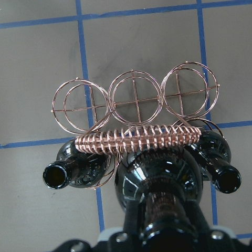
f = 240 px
Prompt: How much distance lies between the held bottle at pixel [158, 189] and the wrapped handle at pixel [137, 138], point to point? (in millimeters) Return JSON.
Response: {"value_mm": 40}

Prompt: Compare the depth of the point at [171, 129] and the point at [181, 232]. Which is farther? Return JSON.
Response: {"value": "point at [171, 129]"}

Prompt: Could you estimate how far the held bottle at pixel [158, 189] is from the camera? (in millimeters) Return JSON.
Response: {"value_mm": 155}

Prompt: what is distance of the wrapped handle at pixel [137, 138] to the camera
(in millimeters) Return JSON.
Response: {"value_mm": 177}

Prompt: If I'm looking through this camera, how far away is the point at [85, 199]? (in millimeters) Return JSON.
Response: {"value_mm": 514}

Prompt: What's the distance from my viewpoint to the point at [206, 127]? (in millimeters) Return JSON.
Response: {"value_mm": 471}

Prompt: Estimate how far from the lens the point at [147, 53] is. (in millimeters) Return JSON.
Response: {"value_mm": 479}

